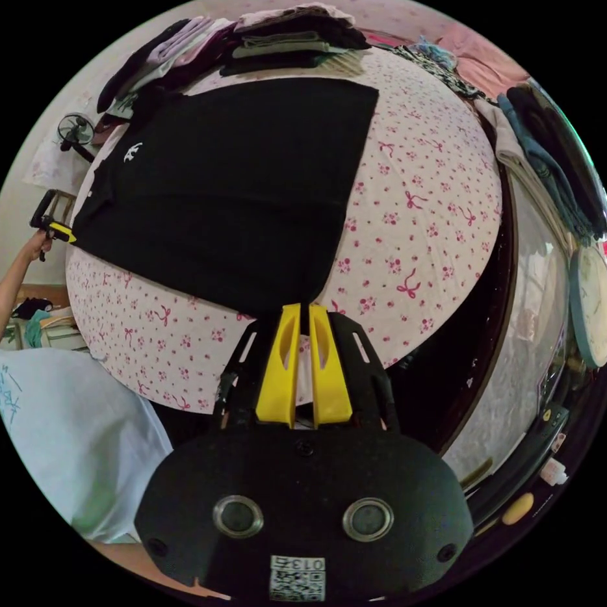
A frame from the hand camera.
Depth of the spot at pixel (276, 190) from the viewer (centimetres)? It's roughly 18.8 cm from the lens.
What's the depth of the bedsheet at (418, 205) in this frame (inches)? The camera is 7.1 in from the bedsheet at (418, 205).
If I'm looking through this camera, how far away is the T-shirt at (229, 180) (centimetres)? The T-shirt at (229, 180) sits about 19.3 cm away.
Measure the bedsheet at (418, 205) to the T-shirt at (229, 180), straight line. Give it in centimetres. About 24.1 cm apart.
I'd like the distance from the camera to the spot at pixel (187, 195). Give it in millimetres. Somewhere near 197 mm.
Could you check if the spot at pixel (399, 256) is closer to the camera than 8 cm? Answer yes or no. no
